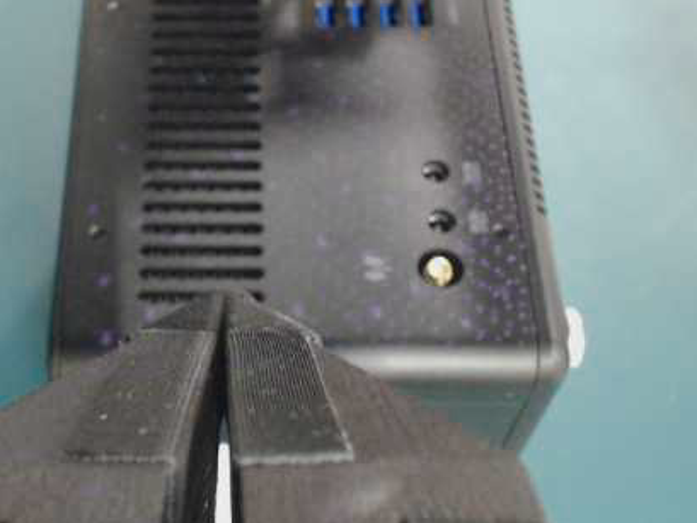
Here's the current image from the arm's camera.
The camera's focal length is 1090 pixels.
lens-to-vent grille at x=205, y=82 distance	0.301 m
point x=561, y=362 depth (from camera)	0.274 m
Euclidean the vent grille at x=205, y=82–point x=542, y=472	0.267 m
true distance point x=551, y=336 to point x=50, y=164	0.328 m
